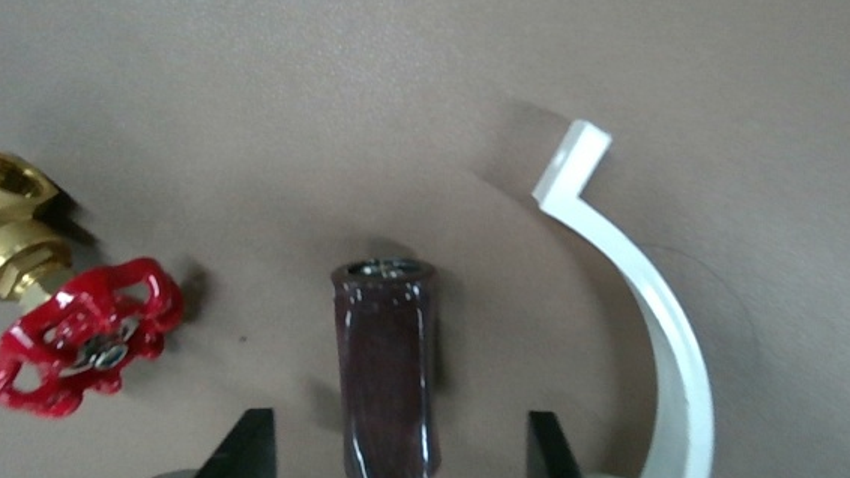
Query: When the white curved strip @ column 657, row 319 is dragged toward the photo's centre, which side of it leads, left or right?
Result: left
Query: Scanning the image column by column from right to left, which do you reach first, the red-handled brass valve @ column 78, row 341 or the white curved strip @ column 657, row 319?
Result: the white curved strip
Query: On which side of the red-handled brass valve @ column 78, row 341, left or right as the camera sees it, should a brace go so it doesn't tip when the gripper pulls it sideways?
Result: right
